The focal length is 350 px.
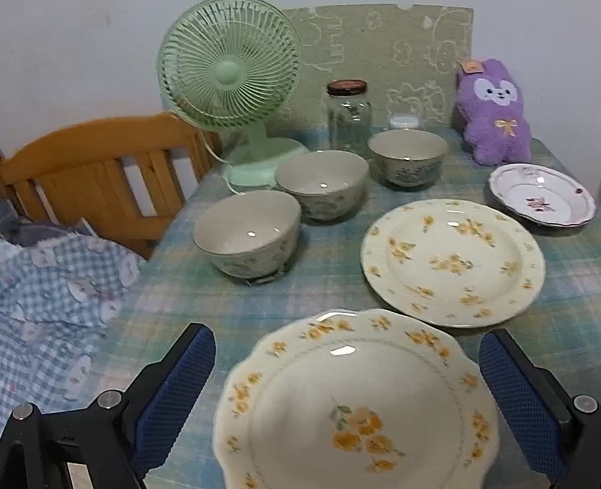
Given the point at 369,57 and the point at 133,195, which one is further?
the point at 133,195

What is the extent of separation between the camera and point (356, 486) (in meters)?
0.21

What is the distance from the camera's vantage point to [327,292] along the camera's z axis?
37.8cm

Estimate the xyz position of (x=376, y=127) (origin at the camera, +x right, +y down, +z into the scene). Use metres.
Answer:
(0.156, -0.246, 0.691)

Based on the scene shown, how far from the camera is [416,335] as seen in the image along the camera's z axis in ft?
0.92

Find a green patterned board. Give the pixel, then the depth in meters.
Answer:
(387, 55), 0.594 meters

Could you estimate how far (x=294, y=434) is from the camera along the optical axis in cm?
24.9

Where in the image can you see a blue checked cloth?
(13,322)

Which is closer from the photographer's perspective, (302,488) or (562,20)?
(302,488)

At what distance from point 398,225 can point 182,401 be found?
35.2 cm

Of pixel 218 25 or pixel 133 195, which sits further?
pixel 133 195

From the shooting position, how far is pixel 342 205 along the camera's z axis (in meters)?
0.43

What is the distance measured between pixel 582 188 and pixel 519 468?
1.420 feet

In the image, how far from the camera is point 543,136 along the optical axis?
24.65 inches

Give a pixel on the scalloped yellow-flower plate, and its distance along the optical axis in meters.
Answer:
(359, 430), 0.245 meters

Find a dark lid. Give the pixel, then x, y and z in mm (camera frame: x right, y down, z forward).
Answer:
(348, 87), at (74, -258, 529)

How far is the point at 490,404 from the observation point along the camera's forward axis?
0.689 ft

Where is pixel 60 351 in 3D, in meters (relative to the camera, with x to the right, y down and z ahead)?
(-0.497, 0.219, 0.564)

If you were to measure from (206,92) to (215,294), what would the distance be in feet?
0.90

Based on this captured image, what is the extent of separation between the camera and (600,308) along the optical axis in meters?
0.28

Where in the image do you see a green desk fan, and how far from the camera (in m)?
(231,78), 0.431 m

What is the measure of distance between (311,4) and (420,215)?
18.20 inches
